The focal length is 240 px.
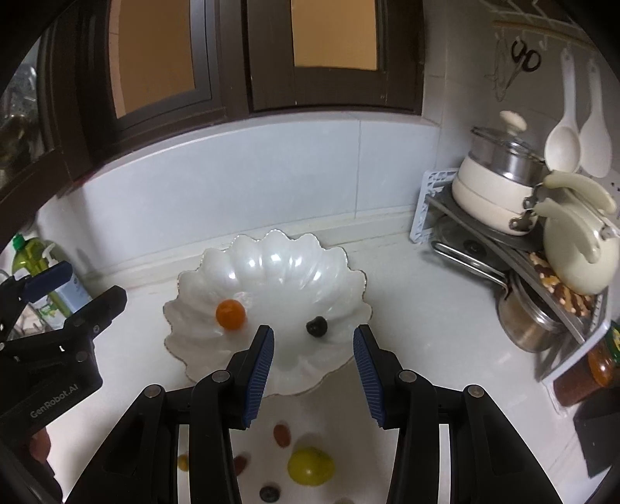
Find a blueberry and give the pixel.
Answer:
(269,494)

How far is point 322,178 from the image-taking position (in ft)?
1.31

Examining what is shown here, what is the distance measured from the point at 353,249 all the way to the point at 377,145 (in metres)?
0.21

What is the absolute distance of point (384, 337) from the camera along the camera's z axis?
328mm

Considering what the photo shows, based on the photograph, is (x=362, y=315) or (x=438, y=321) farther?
(x=438, y=321)

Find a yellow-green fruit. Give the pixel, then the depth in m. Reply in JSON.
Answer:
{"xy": [310, 466], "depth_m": 0.171}

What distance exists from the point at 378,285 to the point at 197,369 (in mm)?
310

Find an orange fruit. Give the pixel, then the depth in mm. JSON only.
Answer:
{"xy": [230, 314], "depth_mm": 319}

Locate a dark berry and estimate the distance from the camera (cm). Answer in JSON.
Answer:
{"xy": [317, 327], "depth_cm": 31.3}

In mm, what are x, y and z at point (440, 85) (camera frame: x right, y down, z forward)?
(252, -360, 322)

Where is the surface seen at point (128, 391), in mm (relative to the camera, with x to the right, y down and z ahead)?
(-285, 193, 248)

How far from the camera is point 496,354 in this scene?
0.919ft

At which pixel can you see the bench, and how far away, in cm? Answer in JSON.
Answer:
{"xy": [426, 310], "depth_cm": 35.8}

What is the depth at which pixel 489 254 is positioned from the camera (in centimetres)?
39.4

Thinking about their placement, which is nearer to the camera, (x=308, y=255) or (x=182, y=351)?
(x=182, y=351)

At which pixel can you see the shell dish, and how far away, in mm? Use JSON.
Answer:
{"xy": [271, 248], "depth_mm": 405}

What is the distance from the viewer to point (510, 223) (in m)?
0.27

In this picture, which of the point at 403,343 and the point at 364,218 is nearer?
the point at 403,343

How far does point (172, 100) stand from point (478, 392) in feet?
1.91

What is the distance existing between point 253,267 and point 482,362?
408 millimetres

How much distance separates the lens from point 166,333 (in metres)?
0.33

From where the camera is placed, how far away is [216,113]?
36.8cm

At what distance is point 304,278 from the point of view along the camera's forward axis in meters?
0.39
